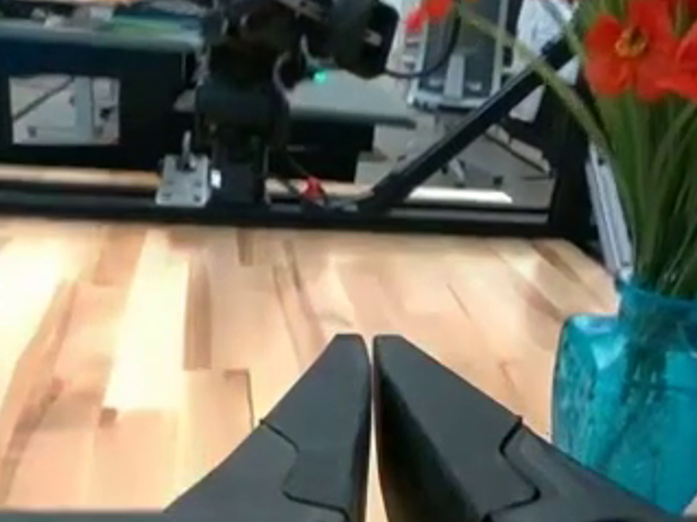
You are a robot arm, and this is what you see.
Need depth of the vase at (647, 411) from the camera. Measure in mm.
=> Maybe 329 mm.
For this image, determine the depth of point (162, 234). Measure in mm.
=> 670 mm.
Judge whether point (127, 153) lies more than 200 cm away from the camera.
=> No
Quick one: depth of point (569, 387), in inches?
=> Estimated at 14.0 in.
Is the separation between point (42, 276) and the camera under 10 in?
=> No
